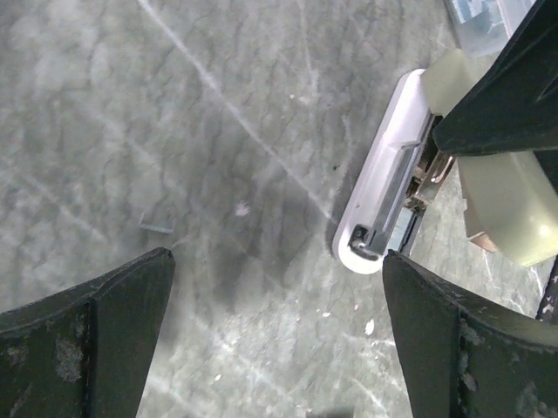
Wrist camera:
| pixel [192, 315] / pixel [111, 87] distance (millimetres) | 96 |
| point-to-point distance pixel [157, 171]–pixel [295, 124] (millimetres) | 64 |
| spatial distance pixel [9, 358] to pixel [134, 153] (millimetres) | 95 |
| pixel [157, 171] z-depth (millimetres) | 151 |
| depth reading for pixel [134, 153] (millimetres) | 147 |
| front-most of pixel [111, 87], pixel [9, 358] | pixel [9, 358] |
